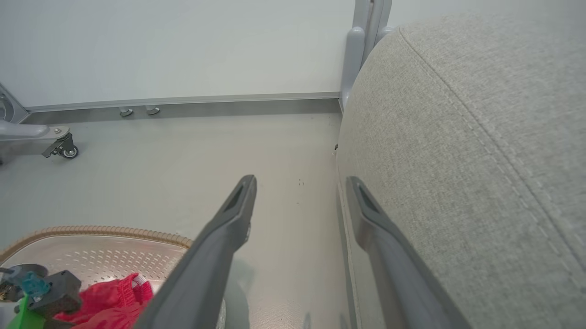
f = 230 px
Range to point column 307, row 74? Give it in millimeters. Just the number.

543

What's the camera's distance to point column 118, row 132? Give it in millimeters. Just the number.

613

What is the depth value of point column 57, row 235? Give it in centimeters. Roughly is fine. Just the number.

26

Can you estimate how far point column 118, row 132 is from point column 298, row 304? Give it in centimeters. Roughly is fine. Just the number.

64

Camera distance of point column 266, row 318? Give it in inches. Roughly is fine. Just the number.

13

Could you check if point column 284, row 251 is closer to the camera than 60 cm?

yes

